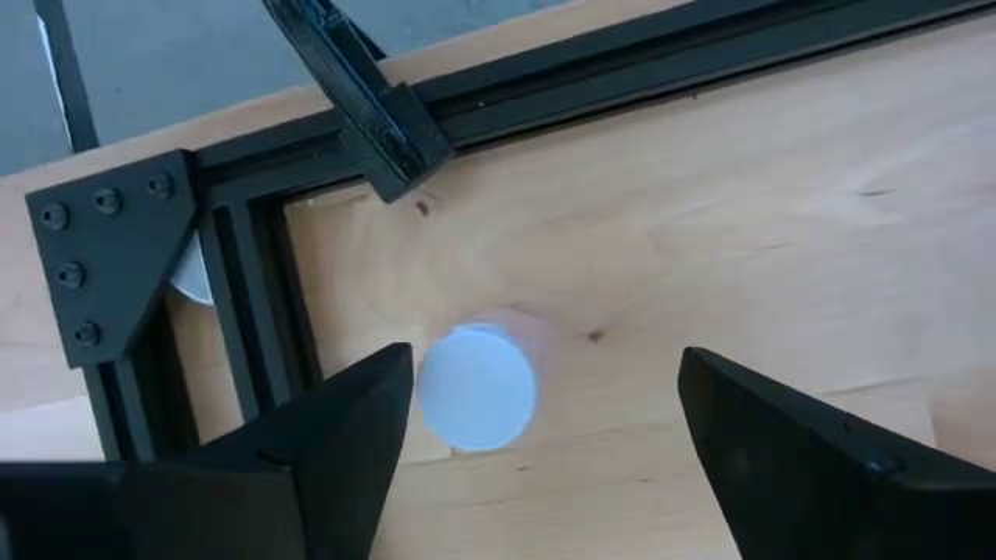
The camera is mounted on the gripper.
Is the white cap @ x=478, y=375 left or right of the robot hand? left
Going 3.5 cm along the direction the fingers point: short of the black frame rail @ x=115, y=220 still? yes
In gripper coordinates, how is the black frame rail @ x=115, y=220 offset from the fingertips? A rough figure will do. left by 0.14 m / up by 0.02 m / forward by 0.06 m
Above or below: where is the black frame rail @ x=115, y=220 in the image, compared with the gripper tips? above
